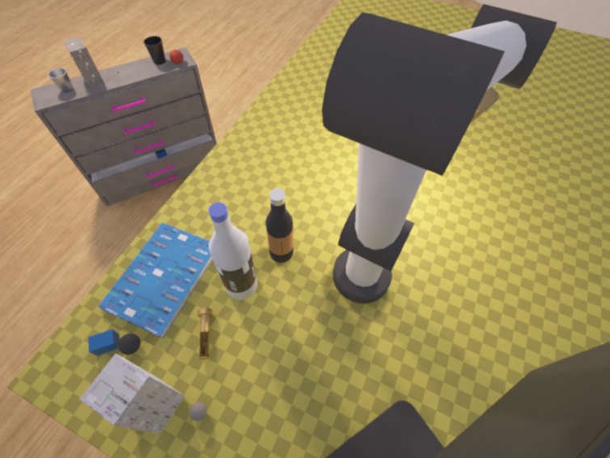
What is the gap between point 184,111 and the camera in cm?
175.4

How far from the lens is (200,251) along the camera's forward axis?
33.66 inches

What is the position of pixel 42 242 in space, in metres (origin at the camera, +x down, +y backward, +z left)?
(0.069, -1.848, 1.394)

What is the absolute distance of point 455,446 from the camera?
0.505 meters

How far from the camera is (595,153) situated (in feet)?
3.567

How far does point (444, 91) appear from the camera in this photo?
249mm

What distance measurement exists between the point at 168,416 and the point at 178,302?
0.741ft

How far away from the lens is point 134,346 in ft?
2.357

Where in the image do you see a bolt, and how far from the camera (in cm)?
(204, 331), 74.6 cm

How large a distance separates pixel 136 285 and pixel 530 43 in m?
0.874

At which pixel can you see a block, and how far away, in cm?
(103,342), 71.8 cm

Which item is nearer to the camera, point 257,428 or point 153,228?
point 257,428

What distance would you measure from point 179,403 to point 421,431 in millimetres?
465

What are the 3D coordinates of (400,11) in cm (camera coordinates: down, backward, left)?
(-94.4, -153.3, -41.3)

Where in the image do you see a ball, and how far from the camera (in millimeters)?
[198,412], 659 millimeters

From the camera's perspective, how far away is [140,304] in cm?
78.0

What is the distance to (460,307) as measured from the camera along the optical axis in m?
0.814

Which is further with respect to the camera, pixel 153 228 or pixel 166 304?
pixel 153 228

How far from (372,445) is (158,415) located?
38.9 centimetres

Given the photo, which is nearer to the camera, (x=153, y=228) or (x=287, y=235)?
(x=287, y=235)
